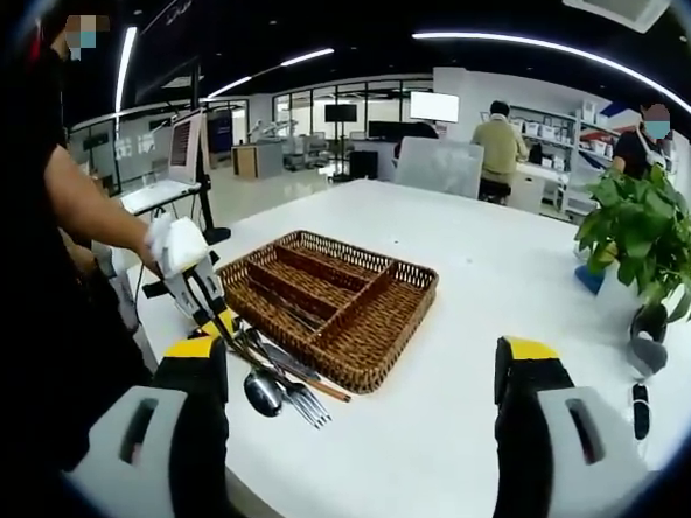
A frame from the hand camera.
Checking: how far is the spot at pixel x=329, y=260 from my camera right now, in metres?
0.549 m
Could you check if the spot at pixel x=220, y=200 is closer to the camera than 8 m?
Yep
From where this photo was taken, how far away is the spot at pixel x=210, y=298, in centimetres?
32.1 cm
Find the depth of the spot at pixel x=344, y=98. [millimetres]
5271 mm
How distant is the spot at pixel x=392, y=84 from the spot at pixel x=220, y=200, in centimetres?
469.5 cm
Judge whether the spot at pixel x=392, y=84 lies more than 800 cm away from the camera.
Nope
